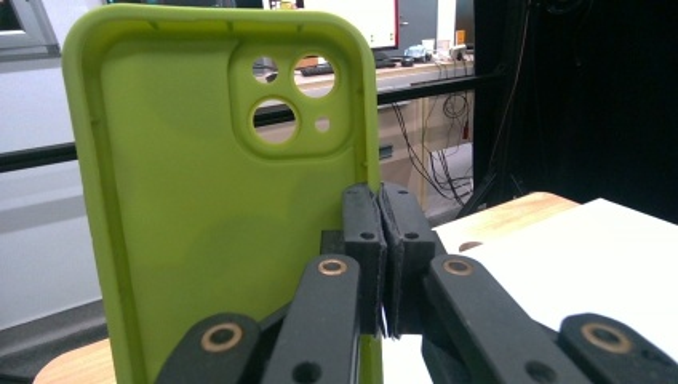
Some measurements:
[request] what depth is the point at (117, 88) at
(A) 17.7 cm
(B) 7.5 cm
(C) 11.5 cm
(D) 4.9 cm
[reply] (C) 11.5 cm
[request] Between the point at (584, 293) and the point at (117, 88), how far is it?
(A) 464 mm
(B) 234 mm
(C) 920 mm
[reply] (A) 464 mm
